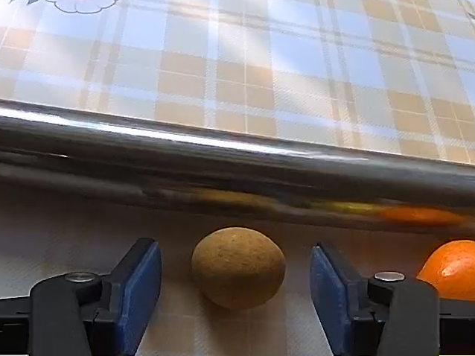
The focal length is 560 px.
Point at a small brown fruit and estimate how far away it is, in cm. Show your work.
Pixel: (236, 264)
Endpoints: (191, 268), (284, 268)
Apparent span = 284 − 191 = 93 px
Physical span ≈ 2.8 cm
Depth = focal length × physical span ÷ apparent span = 560 × 2.8 ÷ 93 = 16.9 cm
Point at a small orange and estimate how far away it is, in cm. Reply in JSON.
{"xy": [464, 267], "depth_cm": 16.3}
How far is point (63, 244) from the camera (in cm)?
17.2
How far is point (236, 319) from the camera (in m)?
0.17
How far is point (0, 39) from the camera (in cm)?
22.3
